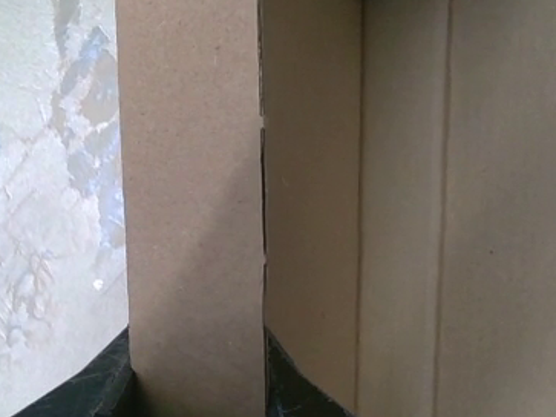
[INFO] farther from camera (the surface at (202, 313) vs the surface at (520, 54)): The surface at (520, 54)
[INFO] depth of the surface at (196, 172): 3.8 inches
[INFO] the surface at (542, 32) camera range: 7.8 inches
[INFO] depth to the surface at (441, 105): 8.2 inches
